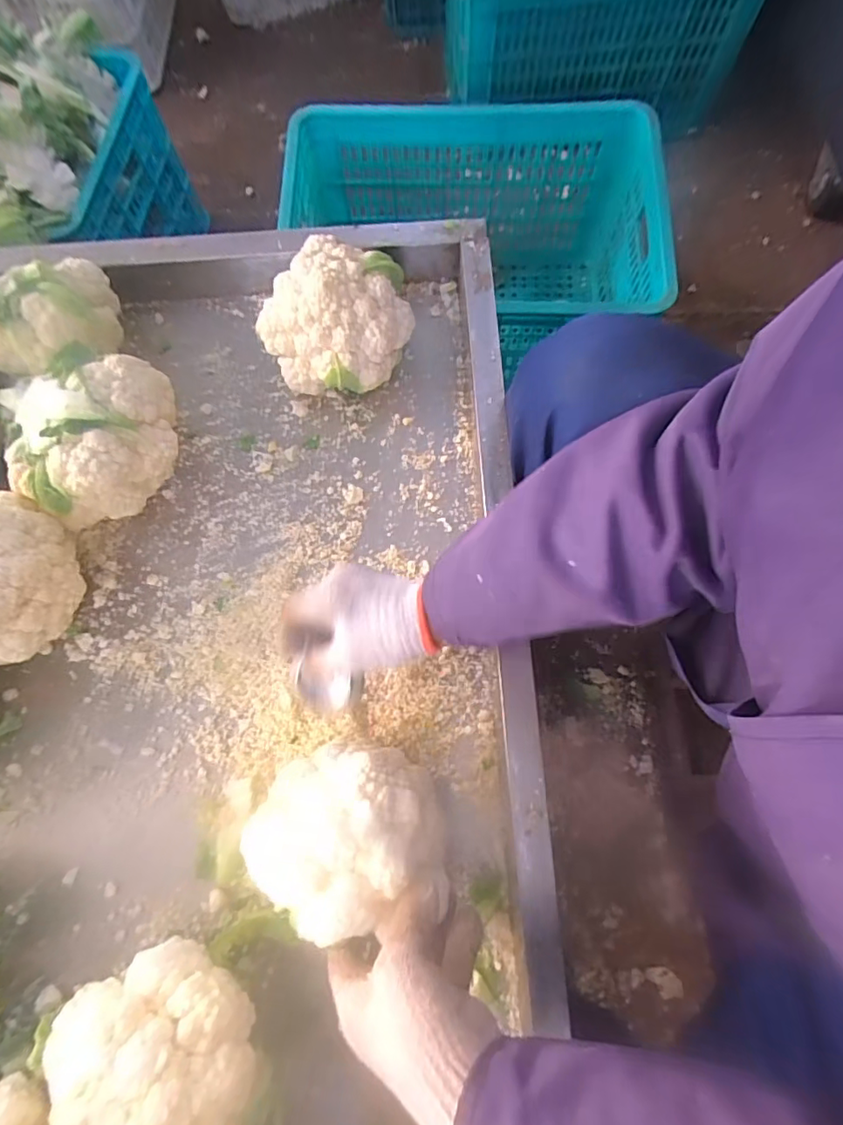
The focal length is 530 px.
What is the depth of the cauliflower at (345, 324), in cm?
55.3
